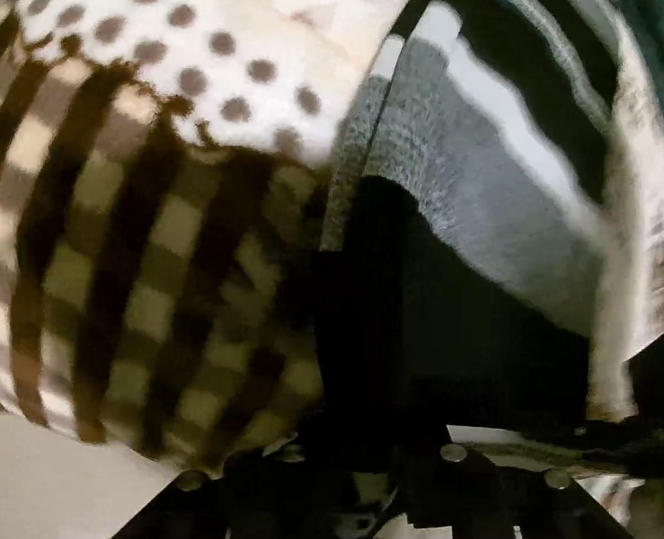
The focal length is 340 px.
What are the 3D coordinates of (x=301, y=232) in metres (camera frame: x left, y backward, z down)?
(0.010, -0.108, -0.012)

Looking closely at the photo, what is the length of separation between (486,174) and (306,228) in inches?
3.55

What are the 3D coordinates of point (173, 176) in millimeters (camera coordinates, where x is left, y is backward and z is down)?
(46, -88, -28)

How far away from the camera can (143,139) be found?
82 millimetres

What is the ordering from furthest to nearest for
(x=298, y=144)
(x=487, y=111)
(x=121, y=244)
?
1. (x=487, y=111)
2. (x=298, y=144)
3. (x=121, y=244)

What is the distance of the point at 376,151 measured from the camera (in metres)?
0.109

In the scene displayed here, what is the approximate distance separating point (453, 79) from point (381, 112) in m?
0.050

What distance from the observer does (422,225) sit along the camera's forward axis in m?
0.123

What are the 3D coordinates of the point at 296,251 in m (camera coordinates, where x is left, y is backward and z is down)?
(0.012, -0.108, -0.006)

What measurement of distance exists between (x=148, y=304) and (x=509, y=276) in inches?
6.03

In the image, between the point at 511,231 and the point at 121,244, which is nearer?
the point at 121,244

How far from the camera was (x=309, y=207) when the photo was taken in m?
0.108

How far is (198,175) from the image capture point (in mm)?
92

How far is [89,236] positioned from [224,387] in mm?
66

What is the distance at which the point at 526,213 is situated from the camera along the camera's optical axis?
151mm

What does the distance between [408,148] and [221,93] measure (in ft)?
0.217

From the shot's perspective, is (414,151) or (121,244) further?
(414,151)

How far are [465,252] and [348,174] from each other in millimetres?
65

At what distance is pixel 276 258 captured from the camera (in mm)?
106

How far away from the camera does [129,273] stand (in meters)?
0.086

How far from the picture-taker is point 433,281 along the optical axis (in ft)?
0.421

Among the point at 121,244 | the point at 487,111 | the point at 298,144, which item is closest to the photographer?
the point at 121,244
